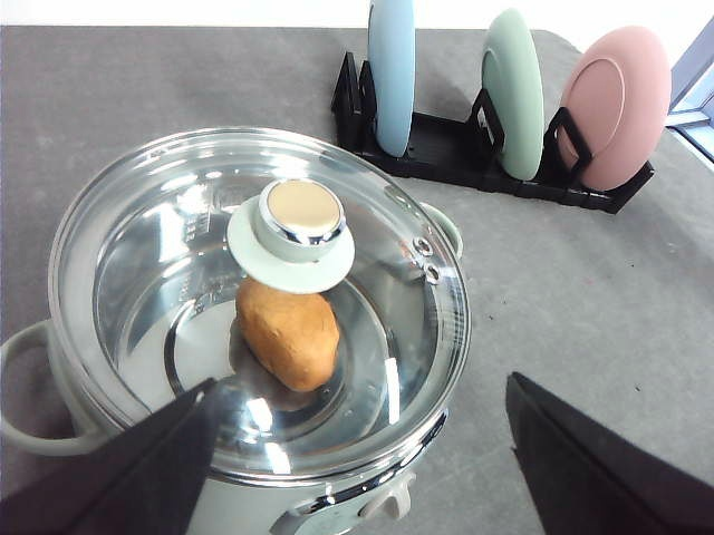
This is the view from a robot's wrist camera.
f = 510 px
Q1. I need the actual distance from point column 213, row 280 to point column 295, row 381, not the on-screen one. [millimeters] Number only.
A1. 111

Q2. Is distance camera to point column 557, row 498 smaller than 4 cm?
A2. Nope.

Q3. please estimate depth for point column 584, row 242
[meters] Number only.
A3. 0.654

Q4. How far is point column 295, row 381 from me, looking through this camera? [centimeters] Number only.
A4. 34.1

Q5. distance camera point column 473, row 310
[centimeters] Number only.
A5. 52.5

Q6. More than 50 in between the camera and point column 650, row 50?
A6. Nope.

